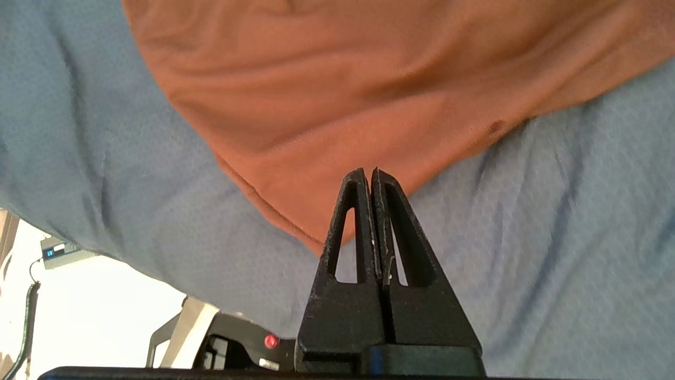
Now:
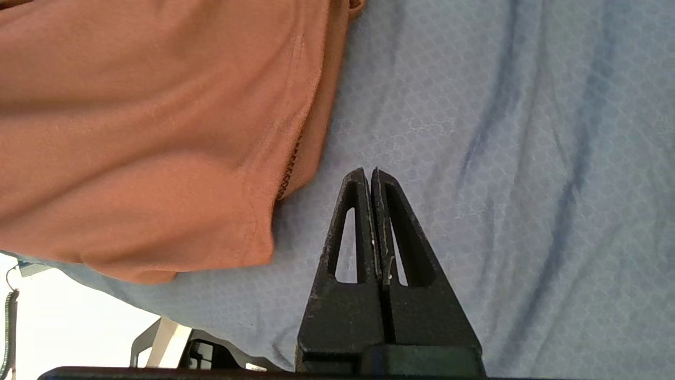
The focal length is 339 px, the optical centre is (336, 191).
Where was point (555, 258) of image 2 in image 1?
[553, 255]
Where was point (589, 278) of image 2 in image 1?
[581, 273]
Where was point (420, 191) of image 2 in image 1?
[441, 196]
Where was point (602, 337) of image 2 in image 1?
[591, 324]
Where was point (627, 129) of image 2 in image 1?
[614, 151]
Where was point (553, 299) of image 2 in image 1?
[551, 290]
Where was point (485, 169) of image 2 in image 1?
[497, 179]
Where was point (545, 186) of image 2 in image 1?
[546, 195]
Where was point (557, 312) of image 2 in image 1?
[554, 301]
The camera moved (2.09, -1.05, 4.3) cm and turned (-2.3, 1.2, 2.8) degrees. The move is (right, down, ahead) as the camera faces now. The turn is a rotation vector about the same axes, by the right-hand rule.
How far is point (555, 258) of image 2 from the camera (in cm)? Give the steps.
In image 1: (553, 255)
Lens distortion: small
Without the rotation = (553, 255) rotated by (2.3, -1.2, -2.8) degrees = (544, 230)
Shift in y = 230 - 258 = -28 px
Pixels from centre = 230 - 191 = 39 px
Depth = (focal length * move down - pixels from centre * move ahead) / shift = (339 * (-1.05) - 39 * 4.3) / (-28) = (-355.95 - 167.7) / (-28) = -523.65 / (-28) = 18.7 cm
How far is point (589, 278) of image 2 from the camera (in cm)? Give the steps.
In image 1: (581, 273)
Lens distortion: small
Without the rotation = (581, 273) rotated by (2.3, -1.2, -2.8) degrees = (572, 246)
Shift in y = 246 - 278 = -32 px
Pixels from centre = 246 - 191 = 55 px
Depth = (focal length * move down - pixels from centre * move ahead) / shift = (339 * (-1.05) - 55 * 4.3) / (-32) = (-355.95 - 236.5) / (-32) = -592.45 / (-32) = 18.5 cm
